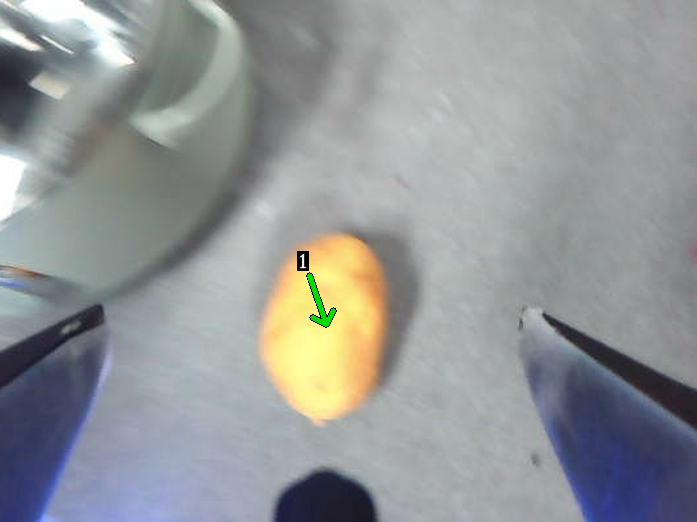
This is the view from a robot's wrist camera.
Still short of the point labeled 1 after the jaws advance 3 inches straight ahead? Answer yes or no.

Yes

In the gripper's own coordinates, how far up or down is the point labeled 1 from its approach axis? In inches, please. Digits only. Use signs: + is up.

-3.4

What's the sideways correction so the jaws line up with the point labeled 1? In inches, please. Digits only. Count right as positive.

0.2

